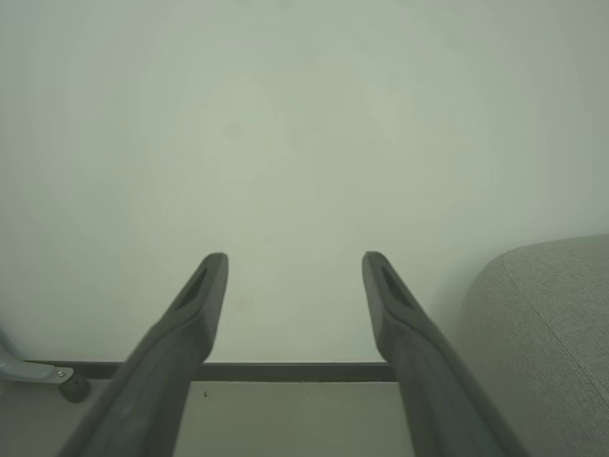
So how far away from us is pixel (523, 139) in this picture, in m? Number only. 0.436
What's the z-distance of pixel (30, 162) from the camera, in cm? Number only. 55.4
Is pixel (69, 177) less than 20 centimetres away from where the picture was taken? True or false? false
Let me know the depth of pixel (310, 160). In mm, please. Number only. 490
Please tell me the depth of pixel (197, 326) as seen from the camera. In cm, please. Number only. 8.4
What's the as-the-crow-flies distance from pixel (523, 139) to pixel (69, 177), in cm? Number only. 67.4
